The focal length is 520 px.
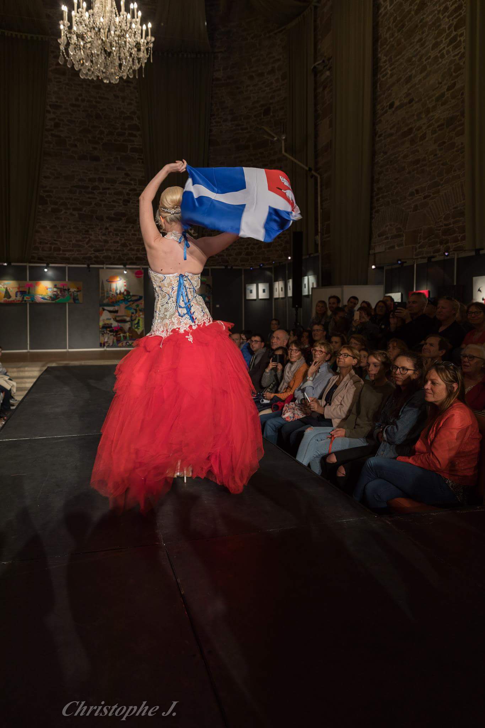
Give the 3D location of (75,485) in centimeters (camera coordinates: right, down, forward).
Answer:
(-87, 63, 272)

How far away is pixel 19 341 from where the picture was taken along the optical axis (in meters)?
12.9

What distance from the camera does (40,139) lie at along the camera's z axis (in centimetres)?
1305

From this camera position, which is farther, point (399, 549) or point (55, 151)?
point (55, 151)

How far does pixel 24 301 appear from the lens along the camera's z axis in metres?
12.8

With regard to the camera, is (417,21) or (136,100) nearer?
(417,21)

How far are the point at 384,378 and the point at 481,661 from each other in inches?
98.7

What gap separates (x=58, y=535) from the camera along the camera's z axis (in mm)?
2115

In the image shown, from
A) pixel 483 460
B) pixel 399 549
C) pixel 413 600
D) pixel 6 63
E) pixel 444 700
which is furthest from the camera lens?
pixel 6 63

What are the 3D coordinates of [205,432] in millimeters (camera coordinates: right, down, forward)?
(-165, 306, 2338)

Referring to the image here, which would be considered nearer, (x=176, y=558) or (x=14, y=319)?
(x=176, y=558)

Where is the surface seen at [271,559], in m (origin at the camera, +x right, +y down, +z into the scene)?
(0.11, 0.71, 1.92)

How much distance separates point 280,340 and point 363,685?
4.63 meters

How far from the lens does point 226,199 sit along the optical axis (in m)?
2.57

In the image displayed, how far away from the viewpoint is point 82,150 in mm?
13758

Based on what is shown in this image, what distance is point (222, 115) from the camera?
1410 centimetres

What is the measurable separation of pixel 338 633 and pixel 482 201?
6909 millimetres

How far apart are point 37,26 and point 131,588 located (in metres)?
14.7

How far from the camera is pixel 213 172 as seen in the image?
2.60 m

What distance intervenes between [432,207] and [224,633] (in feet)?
26.2

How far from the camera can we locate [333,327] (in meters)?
7.80

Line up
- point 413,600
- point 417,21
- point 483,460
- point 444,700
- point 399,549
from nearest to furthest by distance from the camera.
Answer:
point 444,700 < point 413,600 < point 399,549 < point 483,460 < point 417,21

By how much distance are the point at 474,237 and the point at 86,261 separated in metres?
9.77
